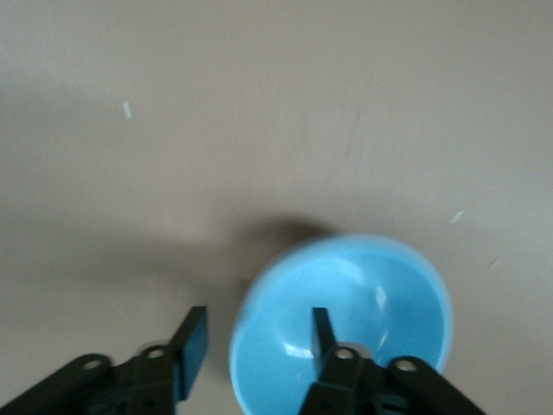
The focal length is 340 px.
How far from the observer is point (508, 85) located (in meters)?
0.23

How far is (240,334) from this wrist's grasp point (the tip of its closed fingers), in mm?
11

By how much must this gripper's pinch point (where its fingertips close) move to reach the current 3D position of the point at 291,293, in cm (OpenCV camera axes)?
(1.8, -1.0, 5.0)

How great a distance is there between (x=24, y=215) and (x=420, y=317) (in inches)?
9.40

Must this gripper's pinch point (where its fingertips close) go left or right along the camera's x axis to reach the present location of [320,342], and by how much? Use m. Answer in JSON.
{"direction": "right", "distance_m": 0.026}

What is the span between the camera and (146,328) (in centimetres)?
21.5

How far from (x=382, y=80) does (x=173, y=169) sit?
14.1 centimetres

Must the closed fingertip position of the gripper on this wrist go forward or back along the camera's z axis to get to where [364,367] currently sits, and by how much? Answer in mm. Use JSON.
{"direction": "back", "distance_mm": 51}

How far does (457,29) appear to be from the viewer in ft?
0.70

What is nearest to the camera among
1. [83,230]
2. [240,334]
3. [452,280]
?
[240,334]

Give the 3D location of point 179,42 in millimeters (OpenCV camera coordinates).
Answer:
(-55, -93, 184)

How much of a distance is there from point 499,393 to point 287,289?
0.23 metres

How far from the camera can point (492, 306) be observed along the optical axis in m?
0.27

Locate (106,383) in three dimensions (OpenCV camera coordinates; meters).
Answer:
(-0.055, 0.054, 0.105)

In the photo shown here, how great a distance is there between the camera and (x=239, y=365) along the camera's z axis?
179 mm

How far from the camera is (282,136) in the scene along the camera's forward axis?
206 millimetres

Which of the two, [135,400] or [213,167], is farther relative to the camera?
[213,167]

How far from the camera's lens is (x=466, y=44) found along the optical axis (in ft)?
0.71

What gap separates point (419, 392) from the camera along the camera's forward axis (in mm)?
95

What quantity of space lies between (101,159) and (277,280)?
121 millimetres

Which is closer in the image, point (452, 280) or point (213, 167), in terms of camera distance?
point (213, 167)

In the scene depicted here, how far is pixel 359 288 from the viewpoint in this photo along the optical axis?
0.720 feet

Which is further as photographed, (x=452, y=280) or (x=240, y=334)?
(x=452, y=280)

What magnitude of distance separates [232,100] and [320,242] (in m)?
0.10

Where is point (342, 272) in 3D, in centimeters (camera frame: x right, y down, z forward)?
(4.1, 4.0, 21.7)

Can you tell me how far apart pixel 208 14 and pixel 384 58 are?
109mm

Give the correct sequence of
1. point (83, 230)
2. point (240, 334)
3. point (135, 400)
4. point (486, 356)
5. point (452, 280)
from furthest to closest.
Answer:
1. point (486, 356)
2. point (452, 280)
3. point (83, 230)
4. point (240, 334)
5. point (135, 400)
